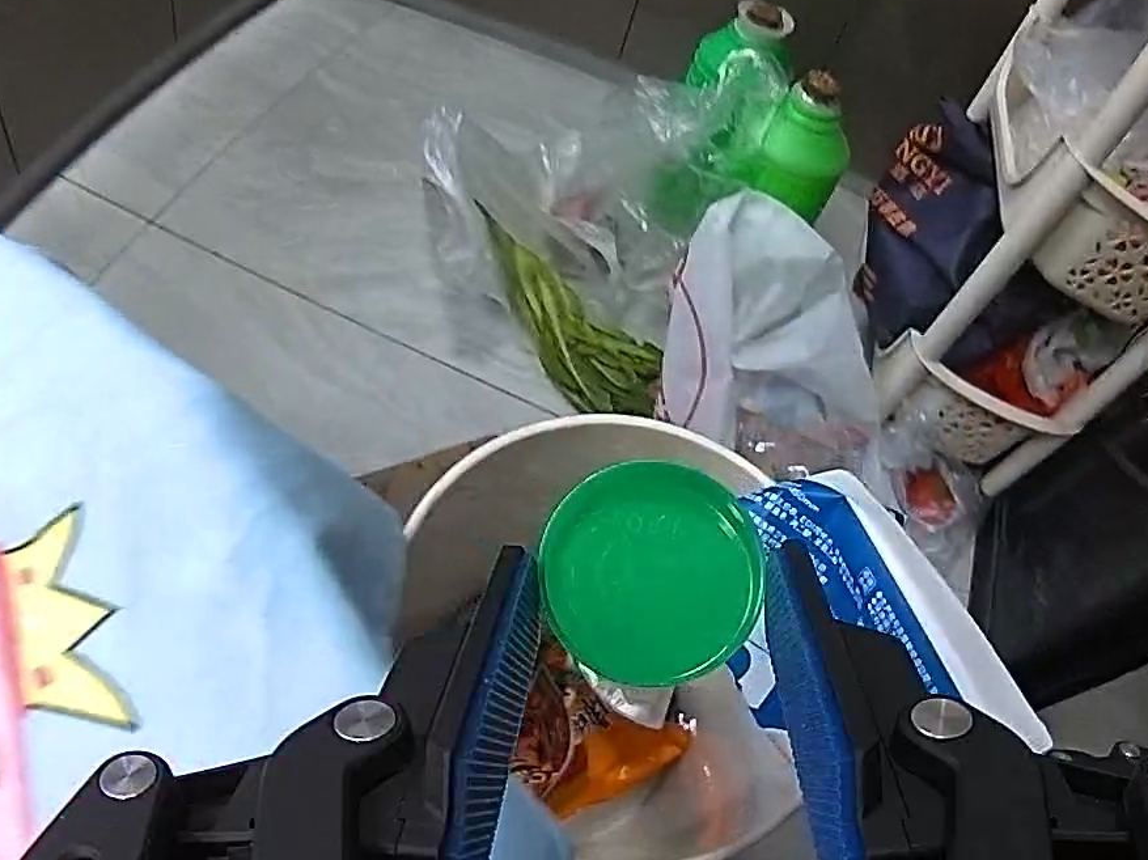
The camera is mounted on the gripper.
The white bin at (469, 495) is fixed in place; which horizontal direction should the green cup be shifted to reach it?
left
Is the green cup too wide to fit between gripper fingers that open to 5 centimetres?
Nope
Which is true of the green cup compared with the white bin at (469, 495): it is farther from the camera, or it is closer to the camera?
closer
